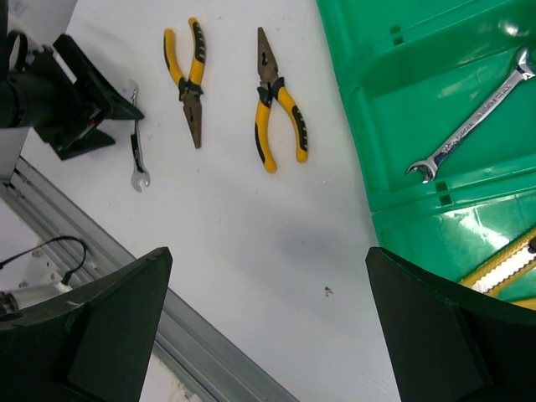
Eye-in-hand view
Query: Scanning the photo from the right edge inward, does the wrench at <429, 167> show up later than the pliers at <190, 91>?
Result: no
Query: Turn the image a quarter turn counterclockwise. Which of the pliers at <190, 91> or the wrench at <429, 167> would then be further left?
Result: the pliers
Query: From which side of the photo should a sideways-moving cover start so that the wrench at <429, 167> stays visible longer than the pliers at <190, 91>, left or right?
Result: left
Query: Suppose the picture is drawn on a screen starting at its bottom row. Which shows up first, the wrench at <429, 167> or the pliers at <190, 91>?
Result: the wrench
